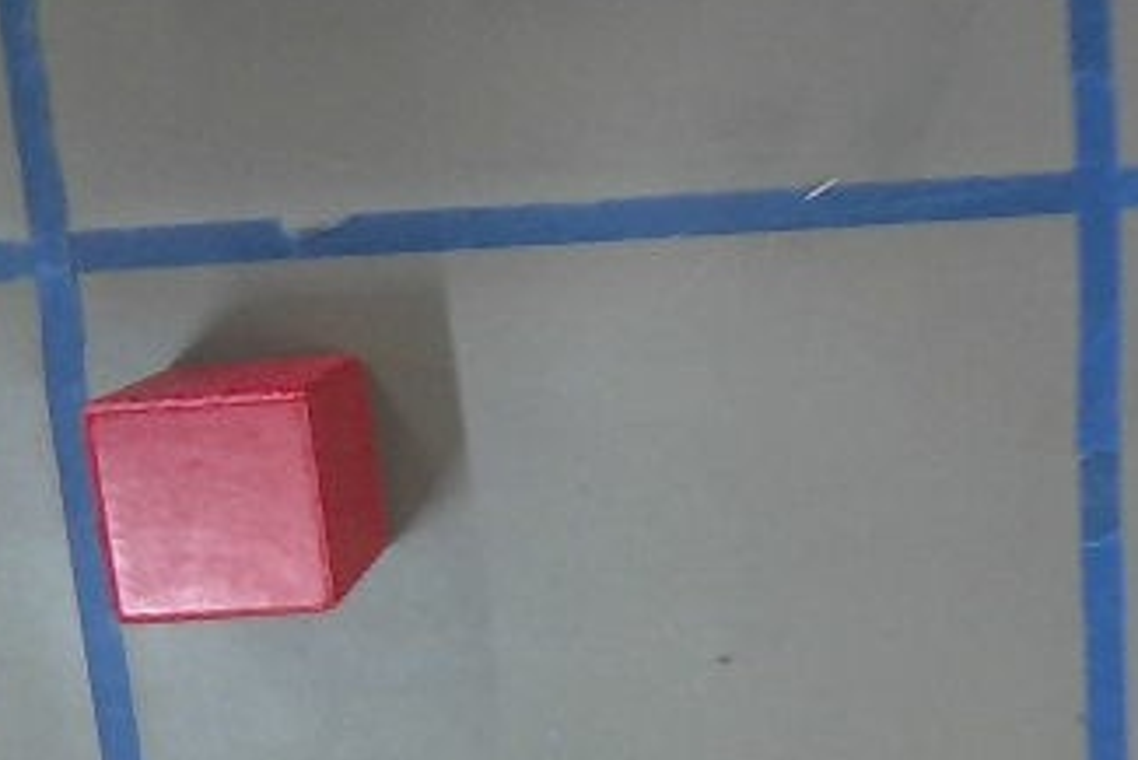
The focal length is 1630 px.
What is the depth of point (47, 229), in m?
0.382
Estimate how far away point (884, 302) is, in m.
0.382
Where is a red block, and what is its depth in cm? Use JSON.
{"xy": [239, 488], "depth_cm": 34.2}
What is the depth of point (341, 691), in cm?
40.6
